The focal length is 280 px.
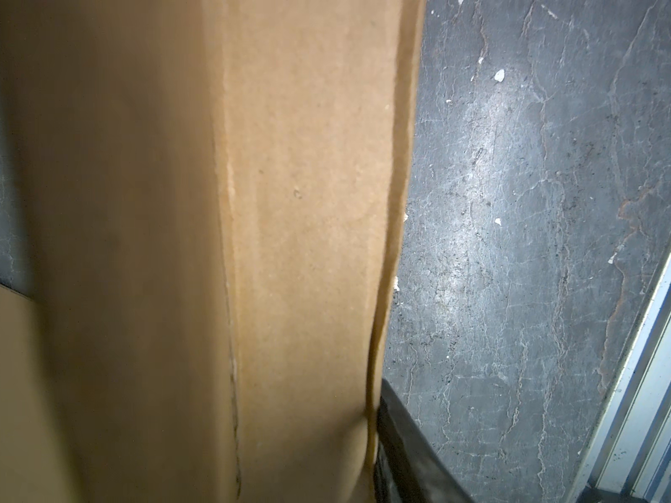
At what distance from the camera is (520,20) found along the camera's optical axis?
0.201m

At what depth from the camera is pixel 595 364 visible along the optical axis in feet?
0.854

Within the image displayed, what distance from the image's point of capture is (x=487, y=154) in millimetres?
220

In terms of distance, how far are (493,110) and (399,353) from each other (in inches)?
7.63

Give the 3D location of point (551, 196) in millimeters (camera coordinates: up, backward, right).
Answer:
(39, -228, 162)

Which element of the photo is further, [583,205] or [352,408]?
[583,205]

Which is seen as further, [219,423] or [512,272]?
[512,272]

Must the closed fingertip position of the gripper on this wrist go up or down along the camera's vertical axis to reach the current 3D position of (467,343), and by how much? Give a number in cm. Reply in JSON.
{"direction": "down", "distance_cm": 2.6}

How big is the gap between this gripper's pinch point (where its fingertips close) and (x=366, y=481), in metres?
0.026

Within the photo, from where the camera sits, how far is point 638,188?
0.228 metres

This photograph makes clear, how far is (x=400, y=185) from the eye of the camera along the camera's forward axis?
65 mm

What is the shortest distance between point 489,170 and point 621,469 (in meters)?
0.282

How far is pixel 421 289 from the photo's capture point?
244 millimetres

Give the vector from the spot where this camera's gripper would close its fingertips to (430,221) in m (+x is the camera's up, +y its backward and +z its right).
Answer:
(0.070, -0.136, 0.084)

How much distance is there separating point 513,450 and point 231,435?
30.3 cm

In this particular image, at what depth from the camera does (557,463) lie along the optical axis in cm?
28.3

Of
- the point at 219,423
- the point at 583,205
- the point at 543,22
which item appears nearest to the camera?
the point at 219,423

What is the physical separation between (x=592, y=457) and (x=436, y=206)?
0.257 m

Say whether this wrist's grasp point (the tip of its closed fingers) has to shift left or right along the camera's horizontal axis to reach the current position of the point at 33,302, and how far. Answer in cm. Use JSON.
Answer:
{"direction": "left", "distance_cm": 27.3}

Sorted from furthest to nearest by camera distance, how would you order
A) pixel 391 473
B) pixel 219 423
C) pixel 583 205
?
pixel 583 205
pixel 219 423
pixel 391 473

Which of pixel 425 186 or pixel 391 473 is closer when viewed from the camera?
pixel 391 473

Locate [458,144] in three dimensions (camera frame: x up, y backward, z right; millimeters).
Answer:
(75, -218, 91)

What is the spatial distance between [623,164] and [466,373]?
0.620ft

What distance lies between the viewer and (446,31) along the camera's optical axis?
20.1 centimetres

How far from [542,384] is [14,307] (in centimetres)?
48.0

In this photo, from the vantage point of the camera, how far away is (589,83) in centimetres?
21.1

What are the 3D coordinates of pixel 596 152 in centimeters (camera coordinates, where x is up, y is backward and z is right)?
(6.8, -22.2, 18.8)
